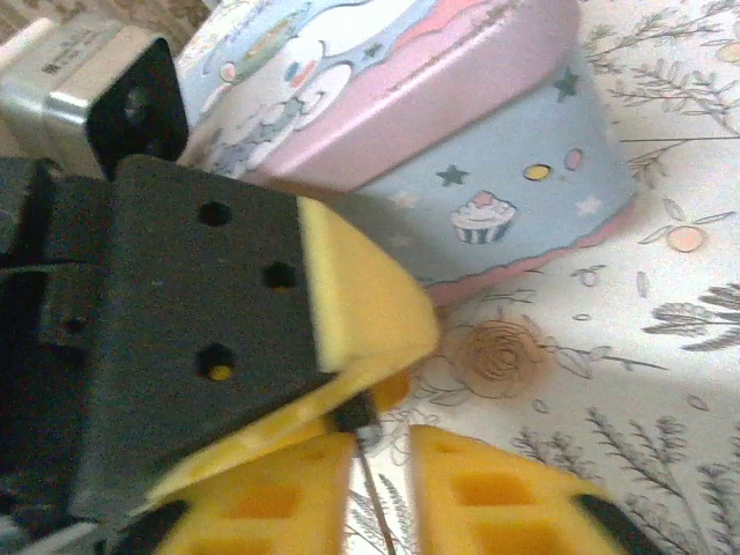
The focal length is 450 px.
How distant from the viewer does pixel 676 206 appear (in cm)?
13.8

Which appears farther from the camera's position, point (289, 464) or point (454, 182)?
point (454, 182)

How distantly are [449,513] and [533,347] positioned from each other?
89mm

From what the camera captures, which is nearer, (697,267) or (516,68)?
(516,68)

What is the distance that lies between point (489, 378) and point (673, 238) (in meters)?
0.069

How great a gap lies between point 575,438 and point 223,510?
9.6 cm

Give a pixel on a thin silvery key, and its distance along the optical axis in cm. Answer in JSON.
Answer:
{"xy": [372, 491], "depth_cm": 14.1}

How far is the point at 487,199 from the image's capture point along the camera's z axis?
122 mm

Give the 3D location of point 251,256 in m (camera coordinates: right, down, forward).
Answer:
(-0.022, -0.004, 0.081)

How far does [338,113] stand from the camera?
0.102m

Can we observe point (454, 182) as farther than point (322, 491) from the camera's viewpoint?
Yes

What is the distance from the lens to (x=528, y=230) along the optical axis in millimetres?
134

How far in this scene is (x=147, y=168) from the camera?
0.281ft

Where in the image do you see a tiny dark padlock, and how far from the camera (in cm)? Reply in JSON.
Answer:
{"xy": [355, 412], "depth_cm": 9.5}

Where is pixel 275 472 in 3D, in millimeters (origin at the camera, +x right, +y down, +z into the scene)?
(-16, 31, 72)

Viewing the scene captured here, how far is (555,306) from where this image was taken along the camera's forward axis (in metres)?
0.142

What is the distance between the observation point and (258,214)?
0.086 meters

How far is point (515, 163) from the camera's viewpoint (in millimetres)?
113

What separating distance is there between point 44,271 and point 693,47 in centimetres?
21.3
